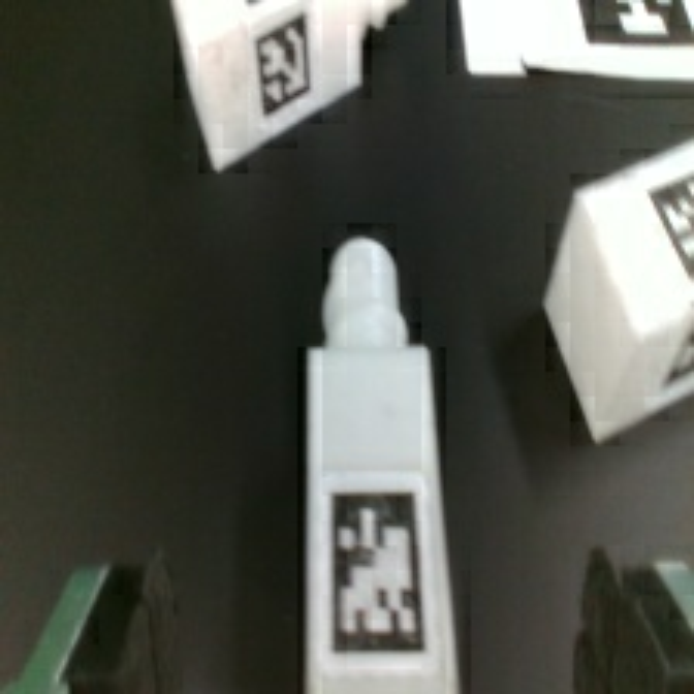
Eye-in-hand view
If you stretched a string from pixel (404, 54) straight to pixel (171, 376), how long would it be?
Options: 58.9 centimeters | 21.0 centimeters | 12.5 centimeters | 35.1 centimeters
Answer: 12.5 centimeters
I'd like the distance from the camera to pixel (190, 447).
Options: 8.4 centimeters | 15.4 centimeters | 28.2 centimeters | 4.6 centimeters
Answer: 15.4 centimeters
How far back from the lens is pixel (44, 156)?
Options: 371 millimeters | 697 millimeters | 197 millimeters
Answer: 197 millimeters
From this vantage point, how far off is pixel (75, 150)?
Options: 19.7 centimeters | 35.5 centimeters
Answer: 19.7 centimeters
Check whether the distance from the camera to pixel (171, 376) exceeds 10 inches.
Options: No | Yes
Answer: No
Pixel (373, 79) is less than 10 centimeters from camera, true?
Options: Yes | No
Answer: No
